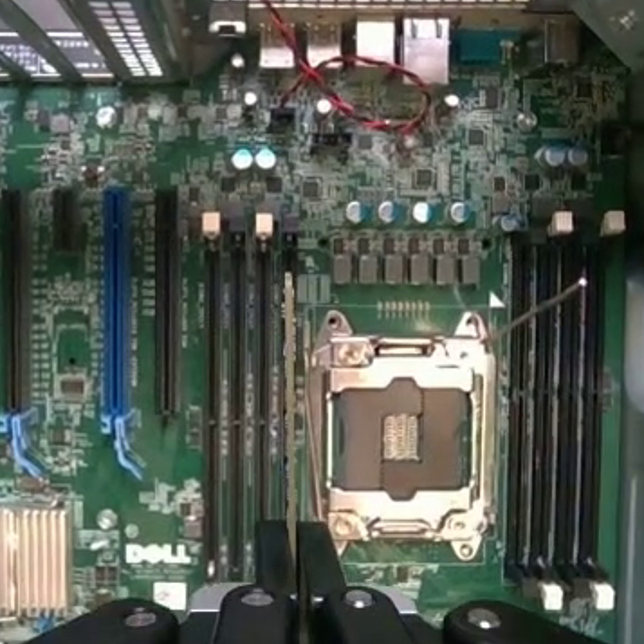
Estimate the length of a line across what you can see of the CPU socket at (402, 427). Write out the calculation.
Physical size ≈ 8.2 cm
Opposite edges: (401, 537), (404, 337)
Size in the image = √((404 - 401)² + (537 - 337)²) = 200 px
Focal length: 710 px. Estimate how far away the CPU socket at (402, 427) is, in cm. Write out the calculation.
Distance from the camera = focal length × physical size / size in the image = 710 × 8.2 / 200 = 29.1 cm
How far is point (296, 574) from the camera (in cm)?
12.8
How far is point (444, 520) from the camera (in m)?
0.29
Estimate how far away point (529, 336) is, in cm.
29.0
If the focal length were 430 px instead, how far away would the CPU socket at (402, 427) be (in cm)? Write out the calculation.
Distance from the camera = focal length × physical size / size in the image = 430 × 8.2 / 200 = 17.6 cm
